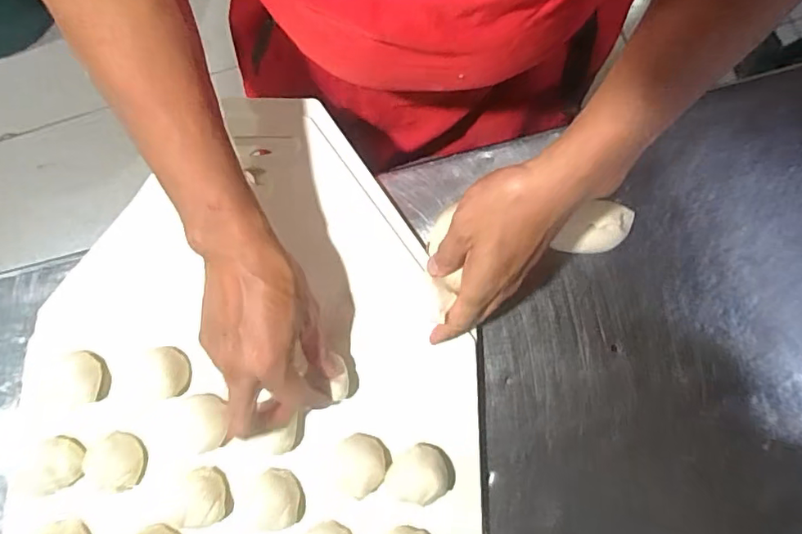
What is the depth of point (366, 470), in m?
0.43
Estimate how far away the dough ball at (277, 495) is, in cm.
44.9
